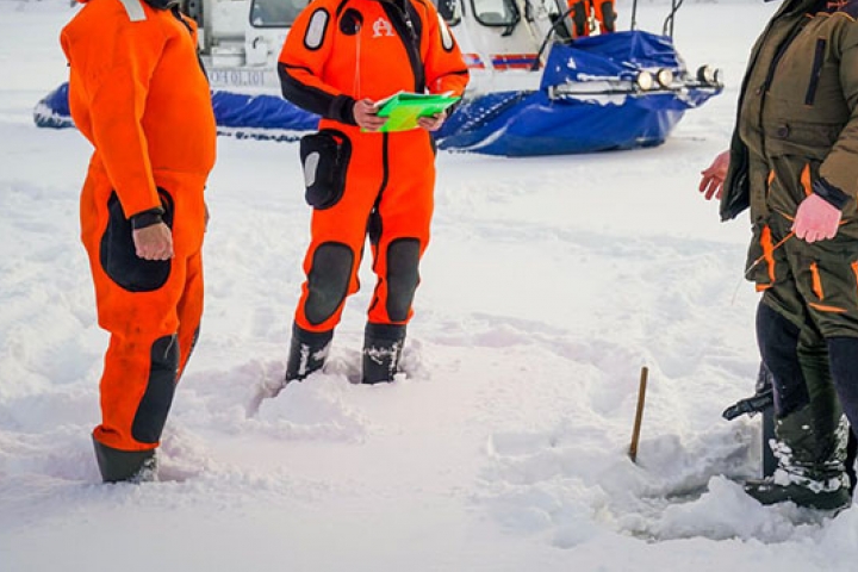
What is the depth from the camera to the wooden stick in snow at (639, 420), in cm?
335.5
